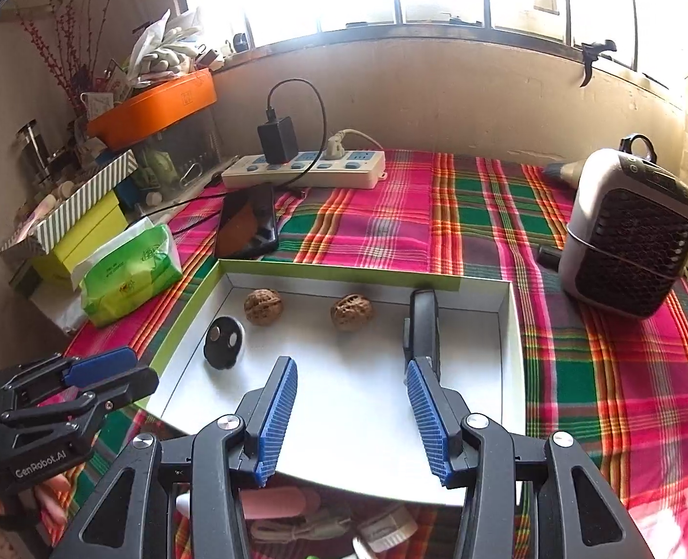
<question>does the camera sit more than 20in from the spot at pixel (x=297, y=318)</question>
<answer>nope</answer>
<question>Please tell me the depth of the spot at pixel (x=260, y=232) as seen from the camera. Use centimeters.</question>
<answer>31.8cm</answer>
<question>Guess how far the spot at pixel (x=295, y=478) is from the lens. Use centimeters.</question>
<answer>12.4cm</answer>
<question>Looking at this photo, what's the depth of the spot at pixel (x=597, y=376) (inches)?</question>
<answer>6.0in</answer>
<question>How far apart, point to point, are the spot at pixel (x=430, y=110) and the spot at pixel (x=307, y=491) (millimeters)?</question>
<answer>516mm</answer>
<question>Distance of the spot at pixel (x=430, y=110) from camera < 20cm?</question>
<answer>nope</answer>
